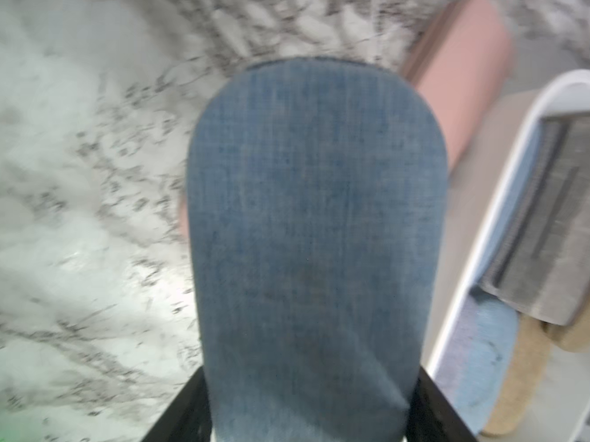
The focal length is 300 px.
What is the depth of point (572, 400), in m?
0.324
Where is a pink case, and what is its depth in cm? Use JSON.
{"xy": [457, 64], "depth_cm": 21.5}
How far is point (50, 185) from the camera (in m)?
0.182
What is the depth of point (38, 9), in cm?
16.1
